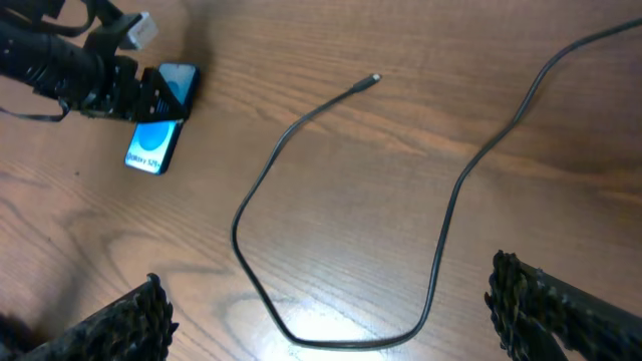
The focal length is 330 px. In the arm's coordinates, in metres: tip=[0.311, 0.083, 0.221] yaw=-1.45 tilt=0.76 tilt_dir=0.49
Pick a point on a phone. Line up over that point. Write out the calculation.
Phone: pixel (154, 138)
Going straight down, the gripper lands at: (397, 279)
Error right in the image ≈ -0.302 m
Error up in the image ≈ 0.174 m
Image right, in the arm's axes = (cos(yaw), sin(yaw)) = (cos(-1.45), sin(-1.45)) = (0.121, -0.993)
Image up, in the arm's axes = (-sin(yaw), cos(yaw)) = (0.993, 0.121)
Move = error right × image right + error up × image up = -0.302 × (0.121, -0.993) + 0.174 × (0.993, 0.121) = (0.136, 0.321) m
Goal = tip + move = (0.311, 0.083) + (0.136, 0.321) = (0.447, 0.404) m
Length of the move = √(0.136² + 0.321²) = 0.349 m
Lined up already (within 0.02 m)? 0.349 ≥ 0.02, so no
